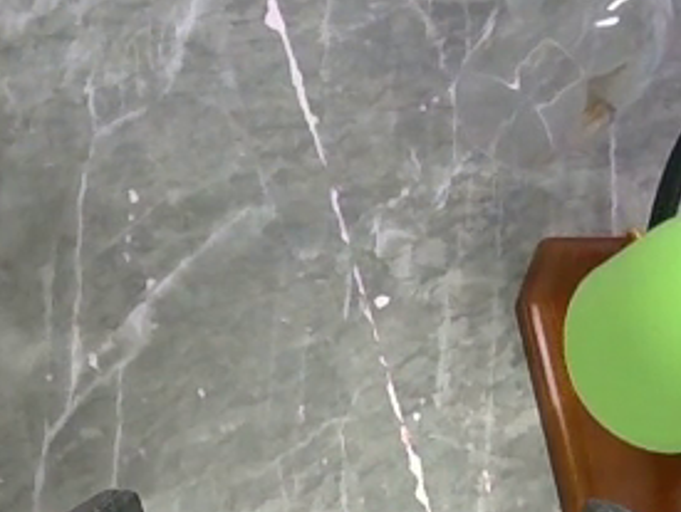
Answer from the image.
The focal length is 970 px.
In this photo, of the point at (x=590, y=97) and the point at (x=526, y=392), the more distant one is the point at (x=526, y=392).
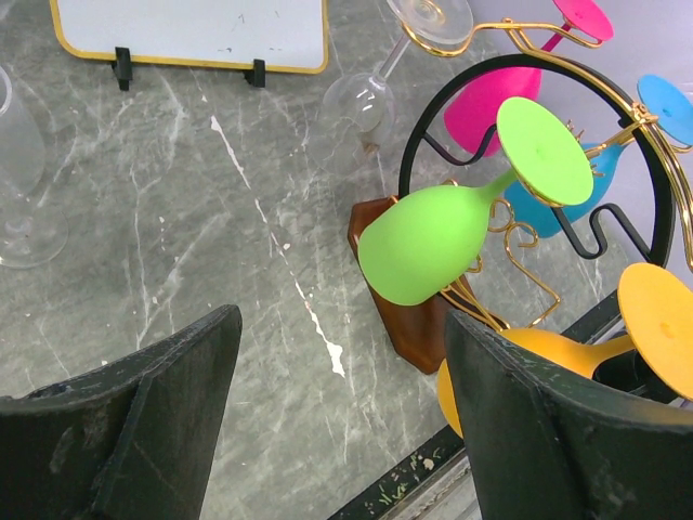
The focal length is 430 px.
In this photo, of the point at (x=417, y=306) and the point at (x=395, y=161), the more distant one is the point at (x=395, y=161).
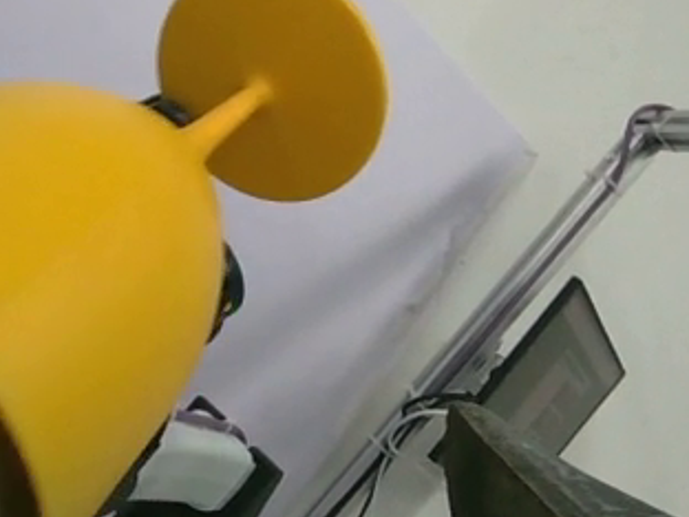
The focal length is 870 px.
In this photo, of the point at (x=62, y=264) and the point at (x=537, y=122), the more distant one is the point at (x=537, y=122).
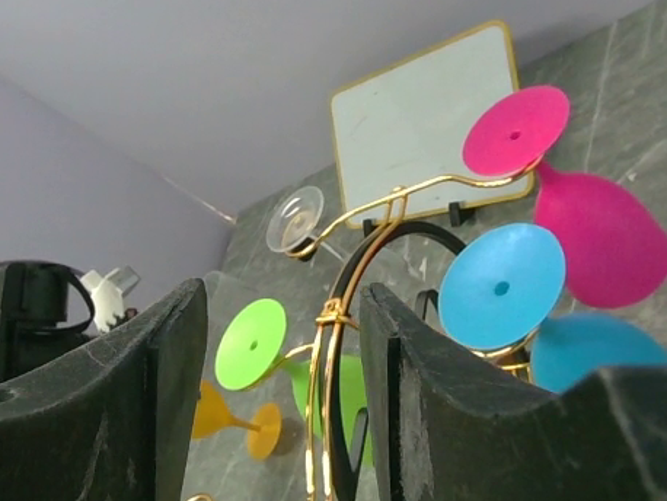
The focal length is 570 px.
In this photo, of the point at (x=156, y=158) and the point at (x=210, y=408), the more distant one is the point at (x=156, y=158).
